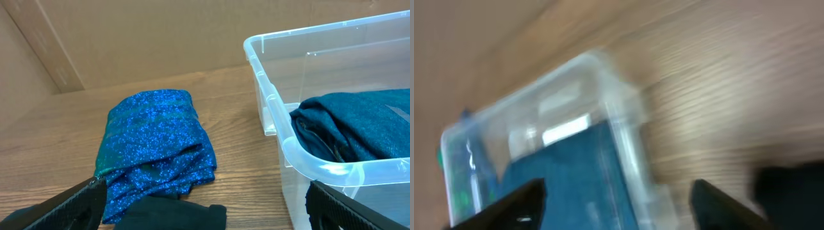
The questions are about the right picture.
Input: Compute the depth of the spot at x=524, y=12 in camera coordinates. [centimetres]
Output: Estimated at 48.1 cm.
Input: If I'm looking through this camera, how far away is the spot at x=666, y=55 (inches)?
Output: 12.9 in or so.
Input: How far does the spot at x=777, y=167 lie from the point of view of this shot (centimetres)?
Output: It's 25.8 cm away.
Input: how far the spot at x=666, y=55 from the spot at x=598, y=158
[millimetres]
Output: About 197 mm, straight-line.
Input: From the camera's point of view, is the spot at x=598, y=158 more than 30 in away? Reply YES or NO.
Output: NO
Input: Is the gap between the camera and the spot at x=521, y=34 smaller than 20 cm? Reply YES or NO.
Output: NO
